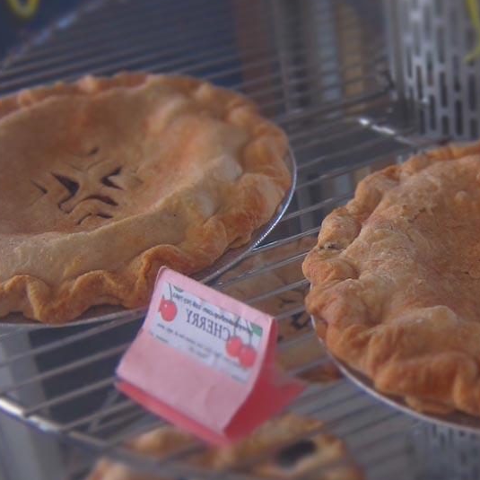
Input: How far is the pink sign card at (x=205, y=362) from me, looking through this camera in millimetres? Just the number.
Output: 770
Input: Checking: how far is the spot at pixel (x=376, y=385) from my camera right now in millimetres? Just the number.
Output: 762
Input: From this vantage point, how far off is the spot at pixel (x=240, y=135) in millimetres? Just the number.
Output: 978
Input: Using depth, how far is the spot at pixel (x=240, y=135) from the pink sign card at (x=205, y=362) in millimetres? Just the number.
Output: 241
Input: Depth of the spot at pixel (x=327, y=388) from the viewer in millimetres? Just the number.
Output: 783
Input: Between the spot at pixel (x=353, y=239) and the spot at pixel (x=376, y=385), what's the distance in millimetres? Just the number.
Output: 117
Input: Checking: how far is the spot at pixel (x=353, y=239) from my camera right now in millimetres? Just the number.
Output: 856
